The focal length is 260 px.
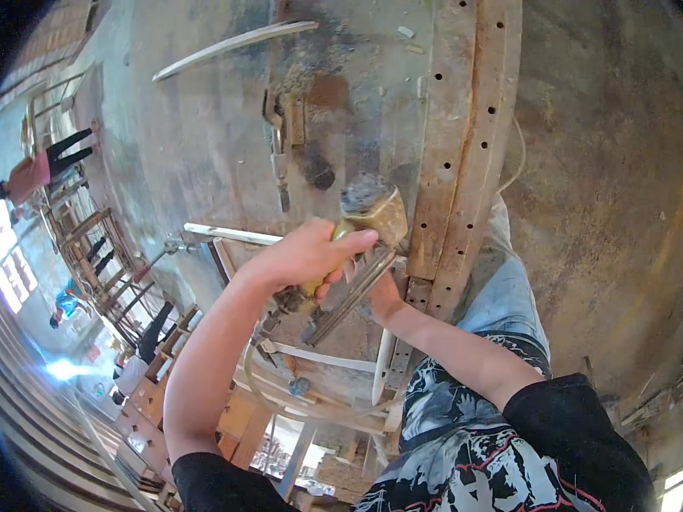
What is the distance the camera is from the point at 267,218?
535 mm

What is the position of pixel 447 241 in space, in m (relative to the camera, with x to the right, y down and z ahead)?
(0.162, -0.023, 0.381)

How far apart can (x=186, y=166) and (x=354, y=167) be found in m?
0.408

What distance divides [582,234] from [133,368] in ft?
13.003

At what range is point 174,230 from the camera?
0.691 meters

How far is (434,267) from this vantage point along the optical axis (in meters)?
0.405

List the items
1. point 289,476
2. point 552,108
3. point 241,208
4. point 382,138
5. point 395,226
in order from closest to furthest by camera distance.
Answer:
1. point 395,226
2. point 382,138
3. point 241,208
4. point 552,108
5. point 289,476

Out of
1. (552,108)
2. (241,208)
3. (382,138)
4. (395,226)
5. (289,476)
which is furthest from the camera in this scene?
(289,476)

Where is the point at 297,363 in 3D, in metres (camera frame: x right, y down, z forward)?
(-0.167, 0.388, 0.895)

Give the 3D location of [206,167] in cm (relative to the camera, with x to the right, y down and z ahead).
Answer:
(-30.2, -19.4, 50.4)

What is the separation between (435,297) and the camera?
1.499 ft

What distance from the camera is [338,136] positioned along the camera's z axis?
39.5cm

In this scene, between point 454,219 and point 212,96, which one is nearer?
point 454,219

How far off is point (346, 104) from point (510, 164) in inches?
31.88

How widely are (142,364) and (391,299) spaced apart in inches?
123.99

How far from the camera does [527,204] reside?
92.8 cm

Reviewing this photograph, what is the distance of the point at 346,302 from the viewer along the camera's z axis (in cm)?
39.2

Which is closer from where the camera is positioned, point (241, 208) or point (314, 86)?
point (314, 86)

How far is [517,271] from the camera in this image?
46.1 cm

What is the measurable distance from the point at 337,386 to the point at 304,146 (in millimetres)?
837

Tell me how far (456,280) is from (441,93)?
301 millimetres

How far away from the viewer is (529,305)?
1.345 feet

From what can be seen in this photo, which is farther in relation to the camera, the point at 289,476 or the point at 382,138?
the point at 289,476
